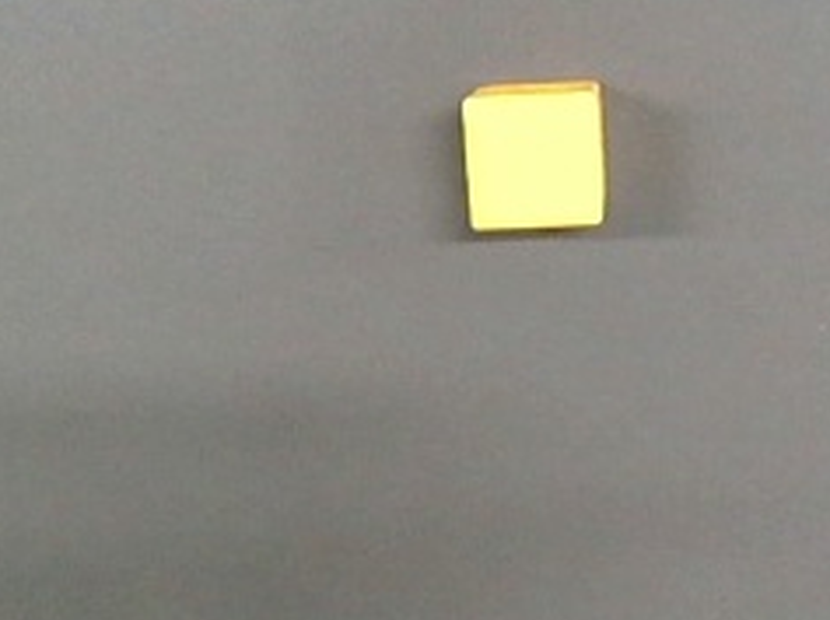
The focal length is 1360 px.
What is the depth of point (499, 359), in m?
0.578
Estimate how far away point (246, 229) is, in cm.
57.0
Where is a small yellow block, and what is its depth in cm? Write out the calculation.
Position in the image: (530, 134)
Endpoints: (531, 86), (539, 229)
Span in the image = sqrt((539 - 531)**2 + (229 - 86)**2) = 143 px
Real span ~ 5.4 cm
Depth = focal length * real span / span in the image = 1360 * 5.4 / 143 = 51.4 cm
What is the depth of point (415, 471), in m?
0.591
